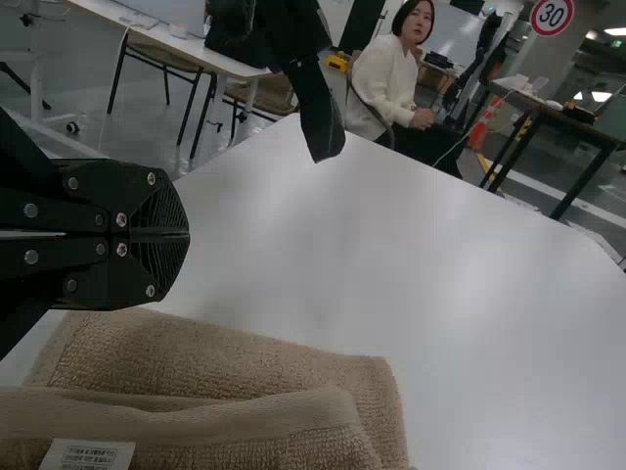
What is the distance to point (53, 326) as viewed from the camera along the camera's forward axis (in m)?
0.204

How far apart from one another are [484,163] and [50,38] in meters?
4.766

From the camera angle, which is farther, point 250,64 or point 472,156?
point 472,156

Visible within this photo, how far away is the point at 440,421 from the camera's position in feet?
0.779

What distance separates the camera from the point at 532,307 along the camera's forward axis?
1.315ft

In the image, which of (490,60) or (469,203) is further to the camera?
(490,60)

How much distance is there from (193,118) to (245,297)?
9.007 ft

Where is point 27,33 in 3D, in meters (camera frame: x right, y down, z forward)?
(-1.412, -0.973, 1.866)

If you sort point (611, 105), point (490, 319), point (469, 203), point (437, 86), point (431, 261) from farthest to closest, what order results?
point (437, 86), point (611, 105), point (469, 203), point (431, 261), point (490, 319)

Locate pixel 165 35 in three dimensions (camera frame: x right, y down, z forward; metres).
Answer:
(-0.490, -0.639, 1.237)

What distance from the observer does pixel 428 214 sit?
52.2 centimetres

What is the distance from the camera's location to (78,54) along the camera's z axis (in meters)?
3.080

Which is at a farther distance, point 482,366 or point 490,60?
point 490,60

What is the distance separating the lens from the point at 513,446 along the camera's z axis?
23.9 centimetres

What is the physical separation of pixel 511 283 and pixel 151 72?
3.632 meters

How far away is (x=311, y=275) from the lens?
0.319 m

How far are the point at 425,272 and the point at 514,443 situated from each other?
0.174 metres

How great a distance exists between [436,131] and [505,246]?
69.60 inches

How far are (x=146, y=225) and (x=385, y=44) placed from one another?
6.913ft

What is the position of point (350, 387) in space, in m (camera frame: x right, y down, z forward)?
(0.018, 0.084, 0.209)

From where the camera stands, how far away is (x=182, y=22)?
1289mm

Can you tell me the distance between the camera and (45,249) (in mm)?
101

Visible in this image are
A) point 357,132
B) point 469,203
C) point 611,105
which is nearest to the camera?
point 469,203
